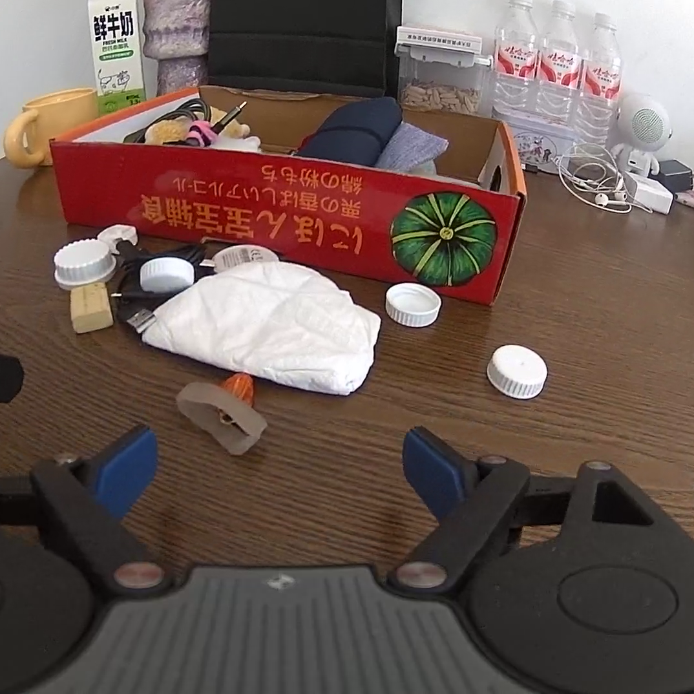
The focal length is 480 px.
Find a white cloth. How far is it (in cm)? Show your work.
Location: (280, 322)
Edge pixels: (178, 294), (373, 347)
Size in the image = sqrt((373 - 178)**2 + (347 - 294)**2) = 202 px
Actual size ~ 10.4 cm
Depth = focal length * actual size / size in the image = 480 * 10.4 / 202 = 24.7 cm
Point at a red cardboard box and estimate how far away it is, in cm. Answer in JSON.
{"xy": [444, 234], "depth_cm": 25.0}
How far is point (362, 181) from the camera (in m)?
0.25
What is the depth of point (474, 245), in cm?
24.8
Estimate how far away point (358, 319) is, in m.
0.23
